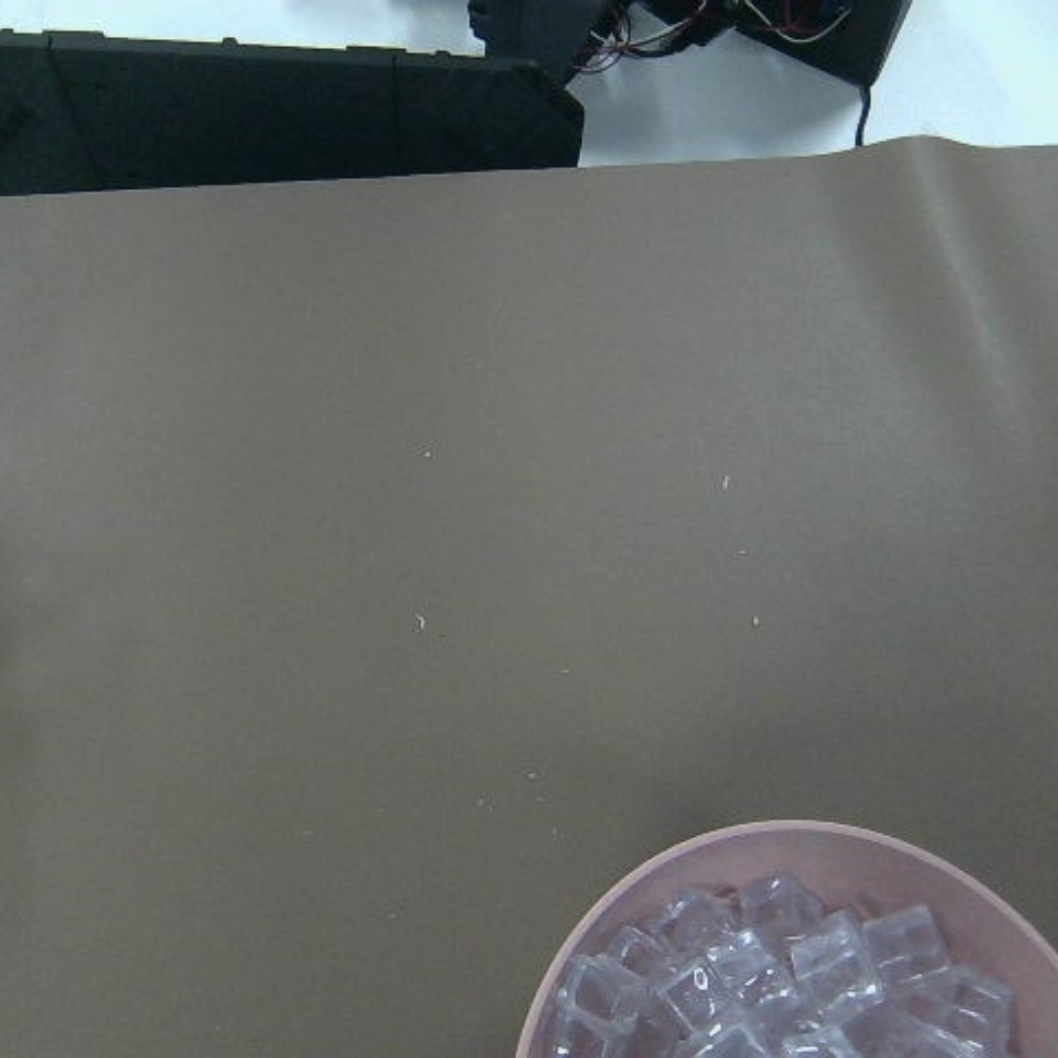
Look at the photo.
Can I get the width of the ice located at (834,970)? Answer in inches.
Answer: 1.1
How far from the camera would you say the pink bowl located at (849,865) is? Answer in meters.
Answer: 0.363
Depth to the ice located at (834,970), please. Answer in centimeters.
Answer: 36.0
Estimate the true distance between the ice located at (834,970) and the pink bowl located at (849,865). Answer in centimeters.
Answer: 3.7
